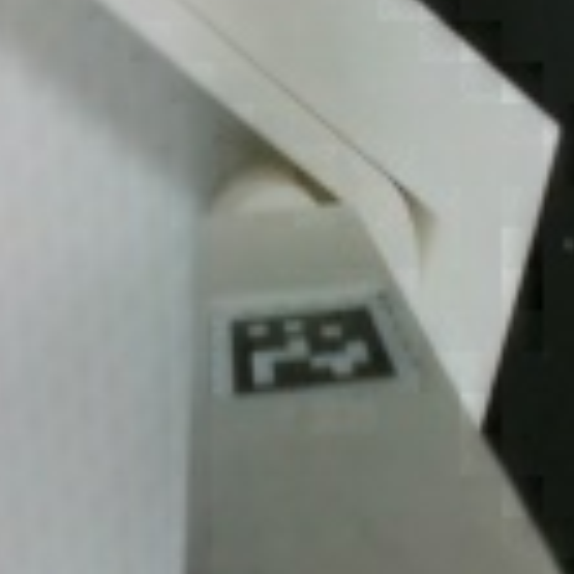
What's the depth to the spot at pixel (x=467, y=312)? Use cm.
17.2 centimetres from the camera.
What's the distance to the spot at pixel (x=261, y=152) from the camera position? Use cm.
The spot at pixel (x=261, y=152) sits about 18.7 centimetres away.
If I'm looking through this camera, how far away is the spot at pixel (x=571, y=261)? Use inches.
It's roughly 8.0 inches from the lens.
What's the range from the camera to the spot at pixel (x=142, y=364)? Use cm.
19.0 centimetres from the camera.
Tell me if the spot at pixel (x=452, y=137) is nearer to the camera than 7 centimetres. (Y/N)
N.
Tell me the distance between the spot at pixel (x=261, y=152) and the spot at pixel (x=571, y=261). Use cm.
Approximately 8.0 centimetres.
